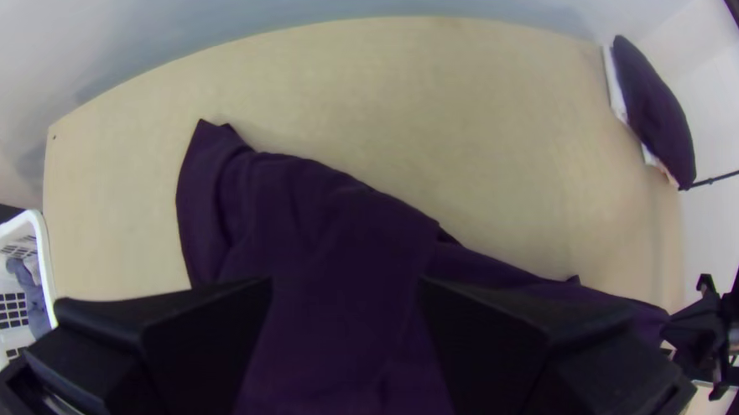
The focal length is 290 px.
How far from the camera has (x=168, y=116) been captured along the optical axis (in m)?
0.244

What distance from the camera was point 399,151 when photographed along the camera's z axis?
27.7 centimetres

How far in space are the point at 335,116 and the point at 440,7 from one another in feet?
1.229

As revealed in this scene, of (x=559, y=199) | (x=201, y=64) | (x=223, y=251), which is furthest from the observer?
(x=559, y=199)

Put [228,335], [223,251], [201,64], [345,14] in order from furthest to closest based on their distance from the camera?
[345,14] → [201,64] → [223,251] → [228,335]

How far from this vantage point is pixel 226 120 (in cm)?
25.4

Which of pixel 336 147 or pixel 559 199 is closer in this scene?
pixel 336 147

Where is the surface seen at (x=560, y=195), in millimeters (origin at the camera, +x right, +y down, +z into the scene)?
(240, -15, 305)

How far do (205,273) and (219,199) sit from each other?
2.67 inches

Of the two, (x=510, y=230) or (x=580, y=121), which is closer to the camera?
(x=510, y=230)

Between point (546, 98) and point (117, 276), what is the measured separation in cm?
56.6

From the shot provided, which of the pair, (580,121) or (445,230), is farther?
(580,121)

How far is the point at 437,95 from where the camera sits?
294mm

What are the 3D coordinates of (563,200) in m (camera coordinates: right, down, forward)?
(0.245, -0.009, 0.305)

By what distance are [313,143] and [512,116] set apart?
23.5cm

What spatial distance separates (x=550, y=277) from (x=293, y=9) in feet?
1.737

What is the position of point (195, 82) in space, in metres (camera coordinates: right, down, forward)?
(-0.188, -0.139, 0.254)

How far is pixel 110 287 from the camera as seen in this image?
20.7 cm

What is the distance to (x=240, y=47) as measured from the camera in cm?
26.8

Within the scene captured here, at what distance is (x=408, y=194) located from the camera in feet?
0.890

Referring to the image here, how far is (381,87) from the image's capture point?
0.285m

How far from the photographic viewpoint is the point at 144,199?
0.750ft

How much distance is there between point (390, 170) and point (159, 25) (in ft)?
1.379
